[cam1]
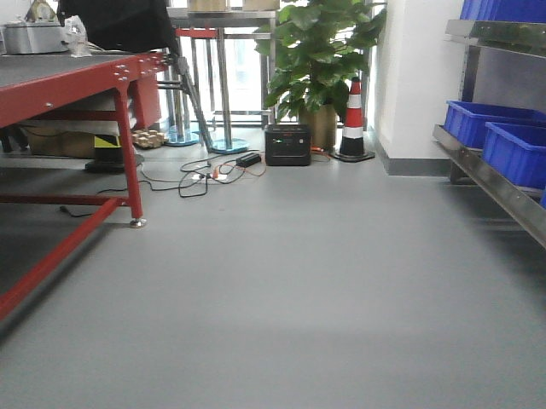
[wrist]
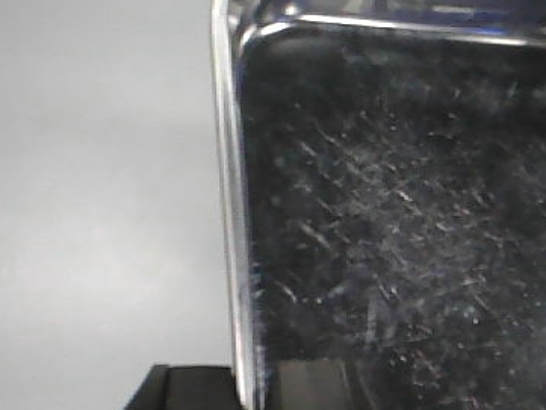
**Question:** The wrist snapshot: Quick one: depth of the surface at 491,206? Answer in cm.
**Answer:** 18.9

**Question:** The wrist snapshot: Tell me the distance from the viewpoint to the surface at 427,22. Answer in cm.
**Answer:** 20.8

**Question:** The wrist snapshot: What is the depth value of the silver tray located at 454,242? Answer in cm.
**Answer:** 18.0

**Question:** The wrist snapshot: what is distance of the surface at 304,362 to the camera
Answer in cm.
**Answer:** 10.6

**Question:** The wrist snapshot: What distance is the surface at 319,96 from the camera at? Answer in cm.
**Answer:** 18.4

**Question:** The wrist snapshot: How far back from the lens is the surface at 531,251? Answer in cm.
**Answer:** 18.9

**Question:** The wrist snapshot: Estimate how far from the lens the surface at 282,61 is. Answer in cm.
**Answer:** 18.9

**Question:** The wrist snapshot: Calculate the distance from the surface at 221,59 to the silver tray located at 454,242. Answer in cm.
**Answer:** 7.0

